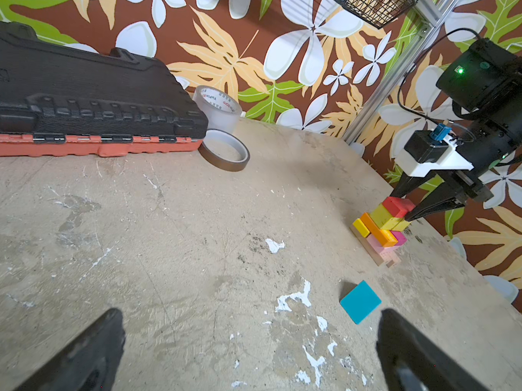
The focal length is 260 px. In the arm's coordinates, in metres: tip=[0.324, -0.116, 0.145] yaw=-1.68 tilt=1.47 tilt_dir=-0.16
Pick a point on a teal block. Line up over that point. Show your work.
Teal block: pixel (360, 301)
Where the gripper would land: below the picture
Gap right in the picture ≈ 0.208 m
Gap up in the picture ≈ 0.134 m
Picture right, in the arm's axes = (cos(yaw), sin(yaw)) = (cos(-1.68), sin(-1.68)) = (-0.109, -0.994)
Picture up, in the arm's axes = (-sin(yaw), cos(yaw)) = (0.994, -0.109)
Move = gap right · picture right + gap up · picture up = 0.208 · (-0.109, -0.994) + 0.134 · (0.994, -0.109) = (0.111, -0.221) m
Target = tip + move = (0.324, -0.116) + (0.111, -0.221) = (0.435, -0.337) m
Distance to move = √(0.111² + (-0.221)²) = 0.247 m
Lined up before moving (within 0.02 m)? 0.247 ≥ 0.02, so no
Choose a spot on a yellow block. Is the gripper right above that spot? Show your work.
Yellow block: pixel (358, 223)
Where the gripper would land: below the picture
Gap right in the picture ≈ 0.256 m
Gap up in the picture ≈ 0.274 m
Picture right, in the arm's axes = (cos(yaw), sin(yaw)) = (cos(-1.68), sin(-1.68)) = (-0.109, -0.994)
Picture up, in the arm's axes = (-sin(yaw), cos(yaw)) = (0.994, -0.109)
Move = gap right · picture right + gap up · picture up = 0.256 · (-0.109, -0.994) + 0.274 · (0.994, -0.109) = (0.244, -0.284) m
Target = tip + move = (0.324, -0.116) + (0.244, -0.284) = (0.568, -0.400) m
Distance to move = √(0.244² + (-0.284)²) = 0.374 m
Lined up (within 0.02 m)? 0.374 ≥ 0.02, so no
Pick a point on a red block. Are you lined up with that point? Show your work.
Red block: pixel (399, 206)
Where the gripper would land: below the picture
Gap right in the picture ≈ 0.275 m
Gap up in the picture ≈ 0.255 m
Picture right, in the arm's axes = (cos(yaw), sin(yaw)) = (cos(-1.68), sin(-1.68)) = (-0.109, -0.994)
Picture up, in the arm's axes = (-sin(yaw), cos(yaw)) = (0.994, -0.109)
Move = gap right · picture right + gap up · picture up = 0.275 · (-0.109, -0.994) + 0.255 · (0.994, -0.109) = (0.223, -0.301) m
Target = tip + move = (0.324, -0.116) + (0.223, -0.301) = (0.547, -0.417) m
Distance to move = √(0.223² + (-0.301)²) = 0.375 m
Lined up (within 0.02 m)? 0.375 ≥ 0.02, so no
